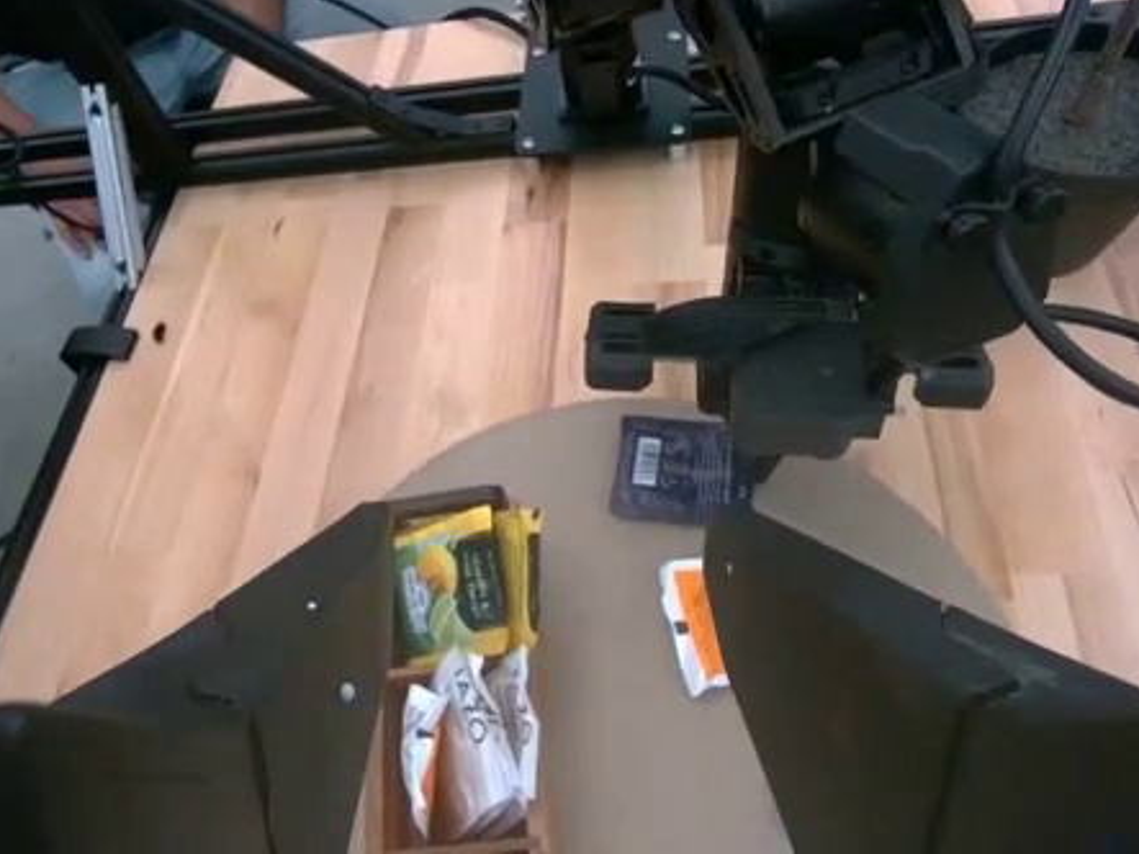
The true width of the dark blue packet is 6.3 cm.
Relative to the camera, the dark blue packet sits at a depth of 46.3 cm.
